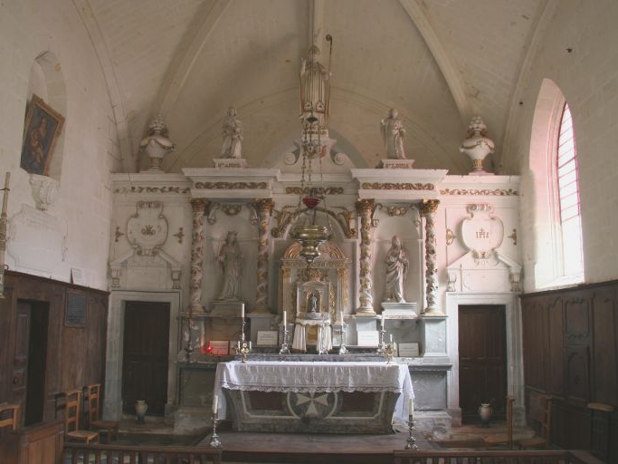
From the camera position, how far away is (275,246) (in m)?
13.1

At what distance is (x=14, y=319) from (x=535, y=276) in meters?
8.80

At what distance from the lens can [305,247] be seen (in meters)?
8.88

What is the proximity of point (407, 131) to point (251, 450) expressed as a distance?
8770 millimetres

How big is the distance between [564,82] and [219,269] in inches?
274

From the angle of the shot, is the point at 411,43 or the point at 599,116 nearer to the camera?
the point at 599,116

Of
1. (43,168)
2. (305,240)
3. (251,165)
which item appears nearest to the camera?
(305,240)

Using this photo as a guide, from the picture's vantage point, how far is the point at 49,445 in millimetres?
6082

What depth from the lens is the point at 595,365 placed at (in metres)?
9.59

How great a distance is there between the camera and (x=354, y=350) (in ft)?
40.6

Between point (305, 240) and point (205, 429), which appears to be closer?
point (305, 240)

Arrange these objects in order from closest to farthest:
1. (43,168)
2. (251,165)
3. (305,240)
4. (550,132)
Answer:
(305,240), (43,168), (550,132), (251,165)

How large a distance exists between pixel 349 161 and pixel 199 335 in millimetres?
4449

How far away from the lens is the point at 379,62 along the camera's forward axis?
14.5 m

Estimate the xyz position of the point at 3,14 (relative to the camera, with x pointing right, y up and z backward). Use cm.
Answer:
(-401, 285, -867)

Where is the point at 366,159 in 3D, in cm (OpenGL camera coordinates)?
(130, 164, -1507)

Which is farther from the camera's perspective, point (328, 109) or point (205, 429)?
point (328, 109)

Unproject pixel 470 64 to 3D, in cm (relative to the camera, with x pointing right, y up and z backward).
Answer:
(320, 332, -1335)

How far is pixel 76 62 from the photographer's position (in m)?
11.1

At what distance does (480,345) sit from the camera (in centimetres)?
1299

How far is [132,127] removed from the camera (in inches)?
544

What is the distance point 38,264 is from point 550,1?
915 cm

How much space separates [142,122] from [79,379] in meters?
5.53
